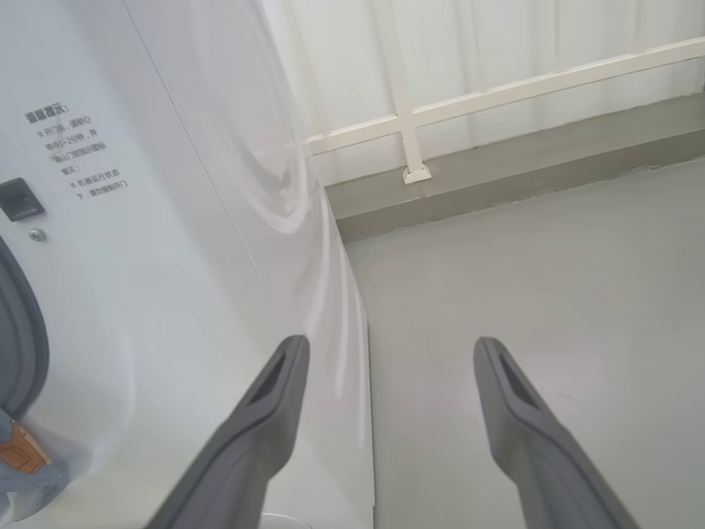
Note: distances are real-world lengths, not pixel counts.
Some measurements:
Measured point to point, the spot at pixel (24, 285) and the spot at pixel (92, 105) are 5.9 in apart.
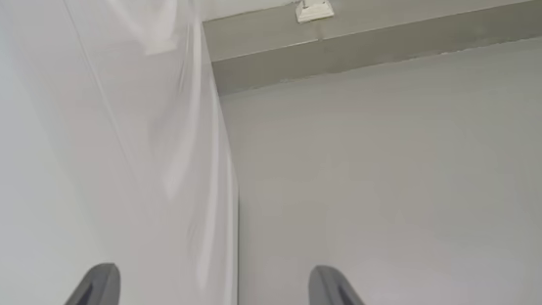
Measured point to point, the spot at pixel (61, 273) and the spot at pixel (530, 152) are 27.5 in apart.
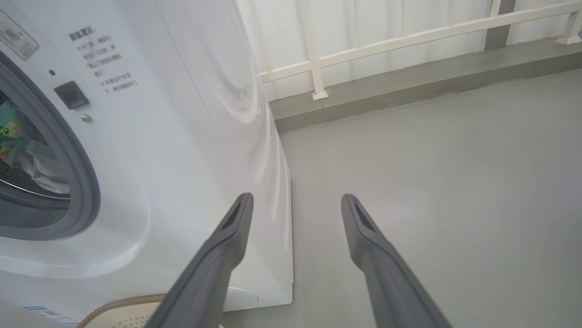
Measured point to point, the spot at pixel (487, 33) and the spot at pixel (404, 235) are 48.0 in apart.
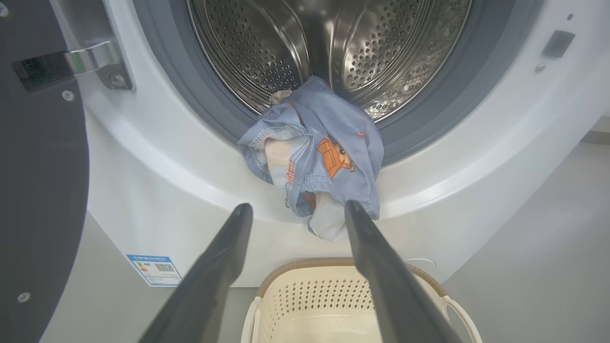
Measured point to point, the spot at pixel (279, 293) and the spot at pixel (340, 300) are 5.1 in apart.
